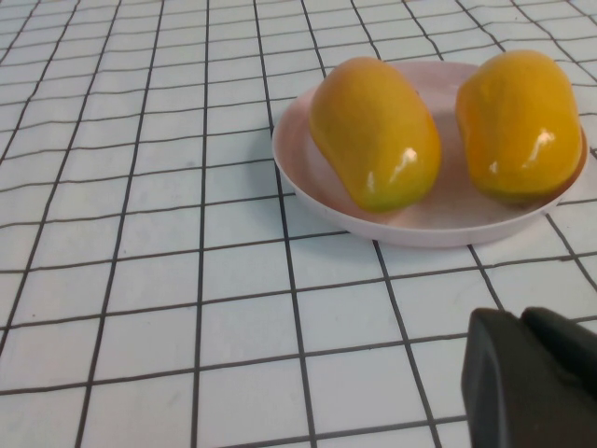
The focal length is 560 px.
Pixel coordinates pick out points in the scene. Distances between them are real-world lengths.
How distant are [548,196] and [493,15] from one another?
27.9 centimetres

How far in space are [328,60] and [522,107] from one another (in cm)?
21.6

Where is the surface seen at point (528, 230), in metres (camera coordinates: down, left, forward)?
(-0.001, -0.124, 0.302)

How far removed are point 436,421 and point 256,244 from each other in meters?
0.135

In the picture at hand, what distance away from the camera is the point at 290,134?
365 mm

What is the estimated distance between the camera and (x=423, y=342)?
25.5 centimetres

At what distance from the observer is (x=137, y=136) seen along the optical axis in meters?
0.409

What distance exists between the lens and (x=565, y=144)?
28.8cm

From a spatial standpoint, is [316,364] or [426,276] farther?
[426,276]

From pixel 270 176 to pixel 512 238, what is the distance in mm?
148

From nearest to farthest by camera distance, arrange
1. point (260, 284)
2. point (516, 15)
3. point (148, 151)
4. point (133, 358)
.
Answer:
1. point (133, 358)
2. point (260, 284)
3. point (148, 151)
4. point (516, 15)

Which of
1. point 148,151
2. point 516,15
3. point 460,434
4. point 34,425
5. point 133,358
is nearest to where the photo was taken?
point 460,434

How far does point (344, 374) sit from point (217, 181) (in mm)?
164

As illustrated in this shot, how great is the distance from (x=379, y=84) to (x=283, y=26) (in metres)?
0.245

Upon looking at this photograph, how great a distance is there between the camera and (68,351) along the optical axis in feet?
0.886

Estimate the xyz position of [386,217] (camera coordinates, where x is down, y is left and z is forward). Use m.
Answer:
(-0.008, -0.051, 0.311)

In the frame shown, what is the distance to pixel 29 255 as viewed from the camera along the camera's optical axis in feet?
1.063

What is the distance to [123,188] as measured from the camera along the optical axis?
0.363 meters

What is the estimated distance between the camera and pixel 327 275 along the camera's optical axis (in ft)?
0.953

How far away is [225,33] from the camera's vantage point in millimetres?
534

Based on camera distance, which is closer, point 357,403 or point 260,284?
point 357,403

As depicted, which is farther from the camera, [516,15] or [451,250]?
[516,15]

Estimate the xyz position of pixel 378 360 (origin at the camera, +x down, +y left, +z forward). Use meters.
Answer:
(0.057, -0.037, 0.250)
